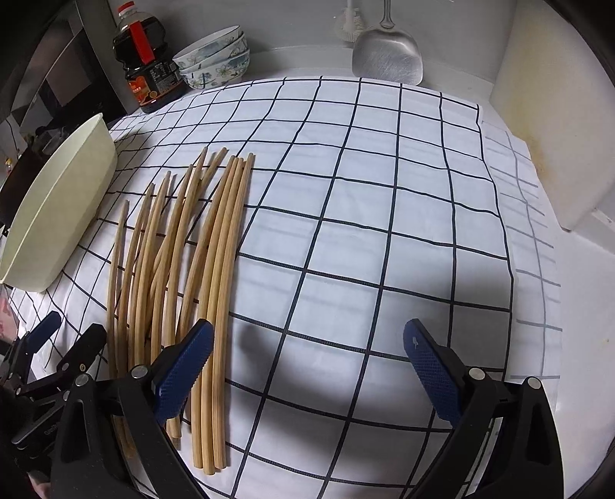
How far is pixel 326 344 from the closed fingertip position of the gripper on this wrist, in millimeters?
13

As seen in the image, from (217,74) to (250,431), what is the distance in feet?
1.313

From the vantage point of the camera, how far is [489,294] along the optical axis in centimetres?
11.9

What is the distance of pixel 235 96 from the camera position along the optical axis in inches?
9.30

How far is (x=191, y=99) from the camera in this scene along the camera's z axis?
25.7 centimetres

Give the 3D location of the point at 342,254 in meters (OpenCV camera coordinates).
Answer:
(0.021, -0.005, 0.145)

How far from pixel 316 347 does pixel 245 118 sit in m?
0.244

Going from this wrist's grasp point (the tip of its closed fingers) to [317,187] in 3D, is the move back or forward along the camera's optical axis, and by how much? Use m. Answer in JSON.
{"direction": "forward", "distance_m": 0.039}

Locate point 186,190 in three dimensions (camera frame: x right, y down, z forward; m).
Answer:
(-0.104, -0.061, 0.177)

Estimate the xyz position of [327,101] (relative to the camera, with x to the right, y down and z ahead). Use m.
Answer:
(0.020, -0.175, 0.214)

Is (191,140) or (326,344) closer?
(326,344)

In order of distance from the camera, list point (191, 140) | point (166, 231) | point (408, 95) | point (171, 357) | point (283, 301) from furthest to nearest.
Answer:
point (191, 140)
point (408, 95)
point (166, 231)
point (283, 301)
point (171, 357)

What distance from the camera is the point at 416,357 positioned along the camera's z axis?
0.092 metres

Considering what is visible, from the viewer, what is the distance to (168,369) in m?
0.067

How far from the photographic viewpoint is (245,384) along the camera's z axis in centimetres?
11.6

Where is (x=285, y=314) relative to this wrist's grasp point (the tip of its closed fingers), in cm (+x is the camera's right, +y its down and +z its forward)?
(-1.5, -0.7, 0.3)

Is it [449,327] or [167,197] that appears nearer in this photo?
[449,327]

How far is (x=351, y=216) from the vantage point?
0.509 feet

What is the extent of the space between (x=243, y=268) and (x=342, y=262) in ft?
0.205

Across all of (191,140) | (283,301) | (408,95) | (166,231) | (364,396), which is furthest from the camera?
(191,140)

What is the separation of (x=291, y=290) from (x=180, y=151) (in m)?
0.209

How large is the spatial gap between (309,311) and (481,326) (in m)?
0.107

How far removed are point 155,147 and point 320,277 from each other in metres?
0.274

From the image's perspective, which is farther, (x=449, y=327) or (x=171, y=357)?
(x=449, y=327)

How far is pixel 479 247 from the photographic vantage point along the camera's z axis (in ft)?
0.434

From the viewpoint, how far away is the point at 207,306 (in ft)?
0.443

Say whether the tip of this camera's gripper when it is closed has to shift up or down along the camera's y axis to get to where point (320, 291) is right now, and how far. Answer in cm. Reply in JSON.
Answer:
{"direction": "up", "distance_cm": 2.0}
